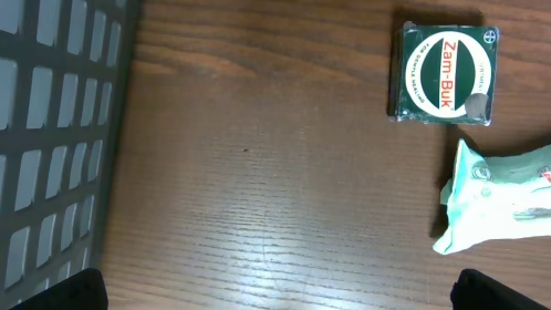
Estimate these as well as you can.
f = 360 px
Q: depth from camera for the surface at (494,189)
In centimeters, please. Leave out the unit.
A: 22.4
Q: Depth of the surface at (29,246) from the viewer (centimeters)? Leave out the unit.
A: 17.0
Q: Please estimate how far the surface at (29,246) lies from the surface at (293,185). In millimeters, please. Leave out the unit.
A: 168
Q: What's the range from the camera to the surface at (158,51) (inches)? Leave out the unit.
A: 10.6
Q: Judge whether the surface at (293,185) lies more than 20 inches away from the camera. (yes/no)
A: No
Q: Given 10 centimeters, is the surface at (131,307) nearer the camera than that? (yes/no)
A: No
